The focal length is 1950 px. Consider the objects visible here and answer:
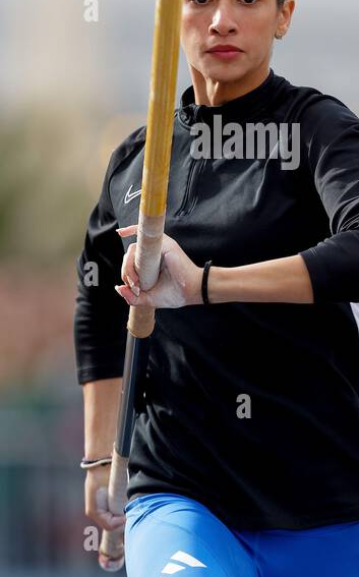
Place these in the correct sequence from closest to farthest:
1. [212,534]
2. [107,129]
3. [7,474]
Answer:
1. [212,534]
2. [7,474]
3. [107,129]

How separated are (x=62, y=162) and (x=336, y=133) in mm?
17683

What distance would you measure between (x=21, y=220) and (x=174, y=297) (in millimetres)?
16886

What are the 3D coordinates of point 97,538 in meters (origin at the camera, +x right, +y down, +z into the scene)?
(-0.20, 0.60, 4.70)

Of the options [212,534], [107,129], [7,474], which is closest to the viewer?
[212,534]

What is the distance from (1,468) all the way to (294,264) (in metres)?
8.21

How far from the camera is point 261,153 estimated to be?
3.61 metres

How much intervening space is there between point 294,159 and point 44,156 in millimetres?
17424

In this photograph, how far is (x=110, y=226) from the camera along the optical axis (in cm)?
380

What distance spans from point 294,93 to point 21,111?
60.0 feet

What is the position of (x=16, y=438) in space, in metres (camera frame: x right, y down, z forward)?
(-0.94, 0.87, 11.43)

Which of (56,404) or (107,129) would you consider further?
(107,129)

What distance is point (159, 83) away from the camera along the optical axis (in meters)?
3.19

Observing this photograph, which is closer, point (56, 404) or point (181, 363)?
point (181, 363)

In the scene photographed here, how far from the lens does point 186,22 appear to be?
3.61m

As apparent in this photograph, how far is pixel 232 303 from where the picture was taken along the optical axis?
359 centimetres

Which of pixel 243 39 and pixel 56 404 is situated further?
pixel 56 404

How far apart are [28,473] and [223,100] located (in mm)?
7919

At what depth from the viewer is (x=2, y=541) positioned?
1163 cm

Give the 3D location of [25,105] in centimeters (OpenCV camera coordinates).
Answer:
(-174, -208, 2214)

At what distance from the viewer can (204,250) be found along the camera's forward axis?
11.7 feet

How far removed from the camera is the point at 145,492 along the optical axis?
12.1ft

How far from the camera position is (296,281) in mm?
3303
